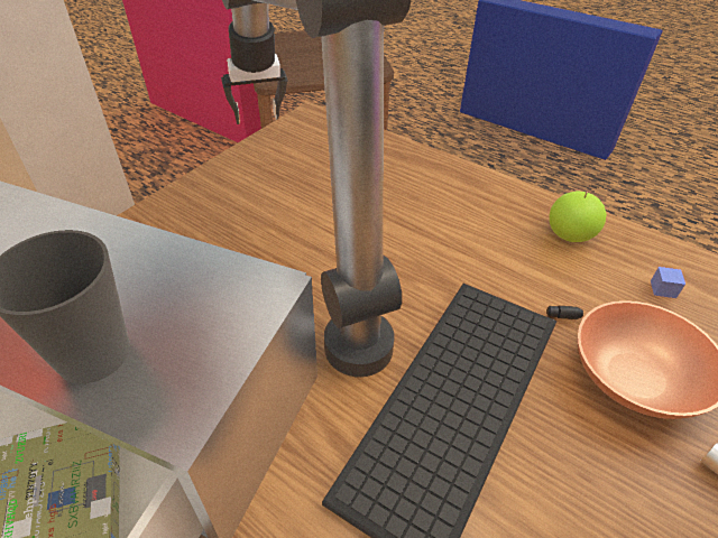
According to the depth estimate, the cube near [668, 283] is 74.1 cm from the camera.
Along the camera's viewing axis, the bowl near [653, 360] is 67.6 cm out.
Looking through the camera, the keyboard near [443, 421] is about 59.3 cm away.
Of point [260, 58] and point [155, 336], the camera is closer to point [155, 336].
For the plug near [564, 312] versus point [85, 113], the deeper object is point [85, 113].
